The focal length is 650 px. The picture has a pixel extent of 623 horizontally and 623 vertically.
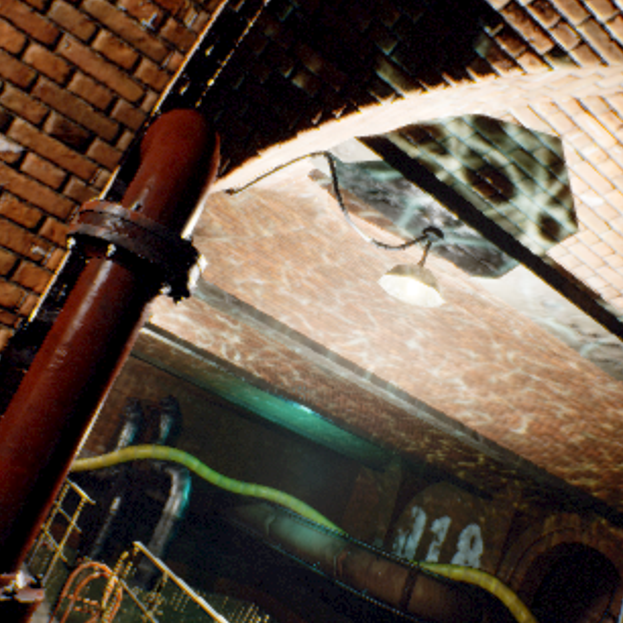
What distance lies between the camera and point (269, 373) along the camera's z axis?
46.0 ft

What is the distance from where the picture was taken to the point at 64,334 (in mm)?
1801

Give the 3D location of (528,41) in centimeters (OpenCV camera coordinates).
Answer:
(101, -125, 297)

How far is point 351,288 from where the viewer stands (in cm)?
771

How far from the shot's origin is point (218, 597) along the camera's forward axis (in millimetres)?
21558

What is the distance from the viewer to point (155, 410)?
23.2 metres

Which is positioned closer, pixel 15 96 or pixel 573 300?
pixel 15 96

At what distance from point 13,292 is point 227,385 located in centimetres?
1665

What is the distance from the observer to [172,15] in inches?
86.9

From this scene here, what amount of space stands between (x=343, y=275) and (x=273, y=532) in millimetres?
14417

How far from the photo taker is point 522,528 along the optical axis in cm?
1735

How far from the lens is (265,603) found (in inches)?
863

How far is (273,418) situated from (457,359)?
12.1 metres

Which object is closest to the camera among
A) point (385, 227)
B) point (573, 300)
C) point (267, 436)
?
point (573, 300)

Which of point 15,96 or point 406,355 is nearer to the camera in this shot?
point 15,96

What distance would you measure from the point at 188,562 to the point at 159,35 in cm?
2116

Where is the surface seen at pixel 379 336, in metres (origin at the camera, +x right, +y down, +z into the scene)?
(0.94, 0.34, 8.74)

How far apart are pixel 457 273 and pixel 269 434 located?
20.4 meters

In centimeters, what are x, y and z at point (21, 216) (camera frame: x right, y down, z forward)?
(-100, -33, 232)

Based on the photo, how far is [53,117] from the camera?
90.0 inches

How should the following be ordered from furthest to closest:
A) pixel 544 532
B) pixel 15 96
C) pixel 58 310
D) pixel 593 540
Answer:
pixel 544 532
pixel 593 540
pixel 58 310
pixel 15 96

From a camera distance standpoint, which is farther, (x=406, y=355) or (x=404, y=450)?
(x=404, y=450)

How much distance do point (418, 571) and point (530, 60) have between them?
47.6ft
